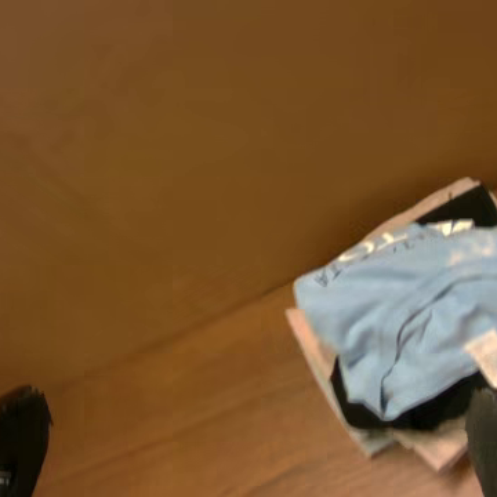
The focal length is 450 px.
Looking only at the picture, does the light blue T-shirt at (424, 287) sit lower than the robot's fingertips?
No
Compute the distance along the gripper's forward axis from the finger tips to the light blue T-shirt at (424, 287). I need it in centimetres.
27.0 centimetres
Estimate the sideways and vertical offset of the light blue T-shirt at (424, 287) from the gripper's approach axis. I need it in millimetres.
Right by 145 millimetres, down by 124 millimetres
